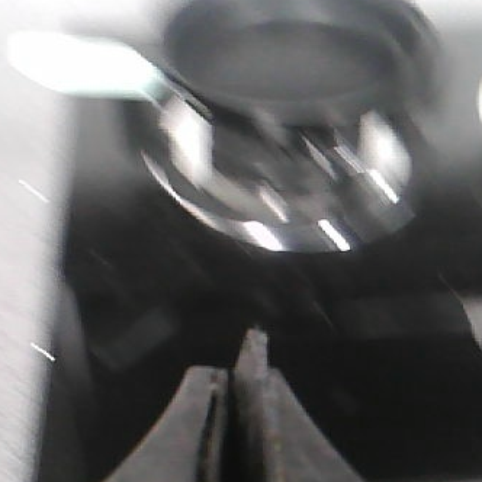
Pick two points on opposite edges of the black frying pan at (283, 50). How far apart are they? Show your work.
Physical size: about 15.5 cm
Edges: (164, 51), (431, 51)
Apparent size = 431 - 164 = 267 px
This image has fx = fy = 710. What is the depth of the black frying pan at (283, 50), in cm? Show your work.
Depth = focal length * physical size / apparent size = 710 * 15.5 / 267 = 41.2 cm
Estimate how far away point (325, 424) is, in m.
0.33
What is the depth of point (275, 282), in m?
0.40
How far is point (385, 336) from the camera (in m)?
0.37
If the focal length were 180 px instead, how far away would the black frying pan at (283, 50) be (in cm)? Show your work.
Depth = focal length * physical size / apparent size = 180 * 15.5 / 267 = 10.4 cm
